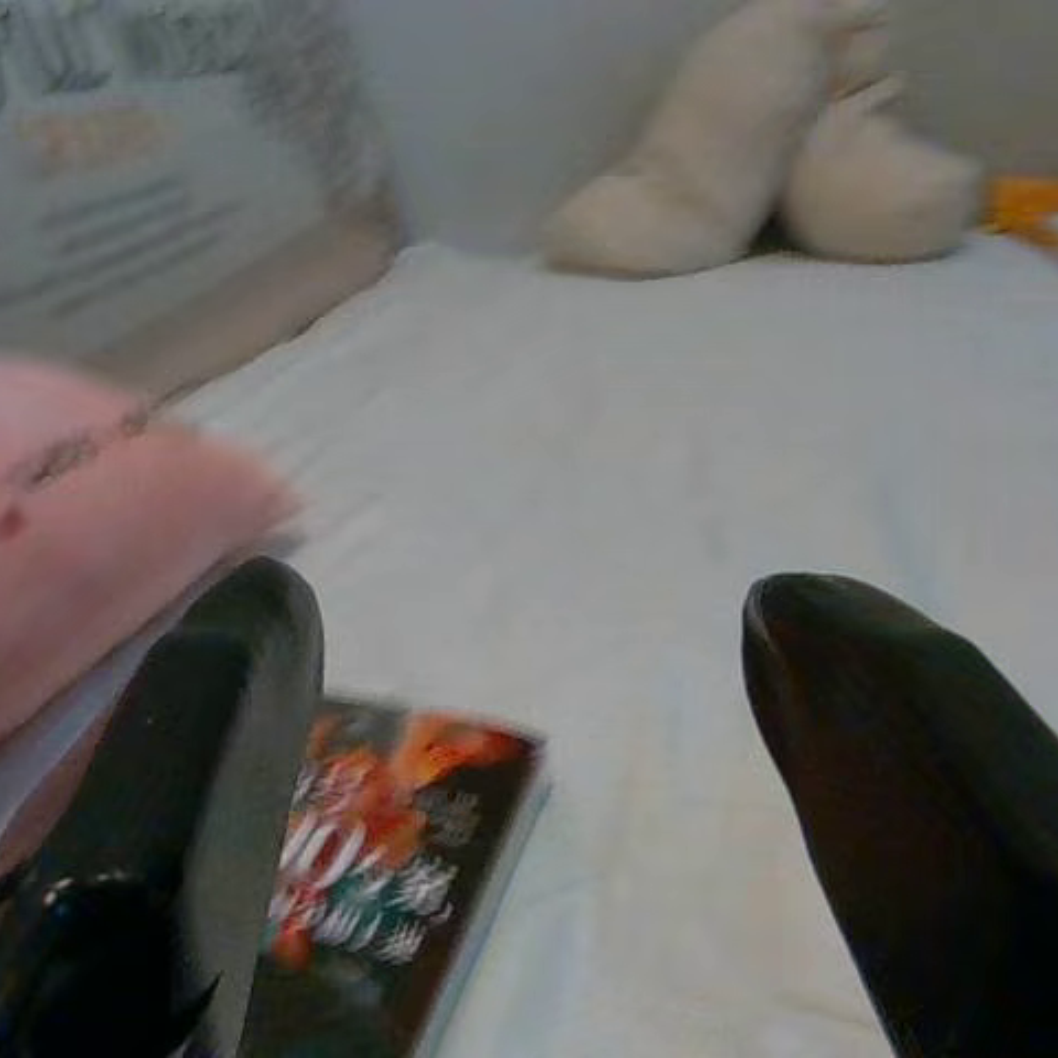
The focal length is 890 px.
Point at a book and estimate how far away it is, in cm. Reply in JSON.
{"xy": [413, 810], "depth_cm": 28.8}
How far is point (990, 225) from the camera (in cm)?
98.2
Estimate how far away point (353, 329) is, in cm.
83.6
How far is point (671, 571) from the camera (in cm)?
43.6
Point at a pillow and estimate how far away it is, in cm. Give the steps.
Location: (693, 197)
Endpoints: (659, 107), (773, 202)
Size in the image = sqrt((773 - 659)^2 + (202 - 107)^2) = 148 px
Physical size: about 17.0 cm
Distance = focal length * physical size / size in the image = 890 * 17.0 / 148 = 102.2 cm
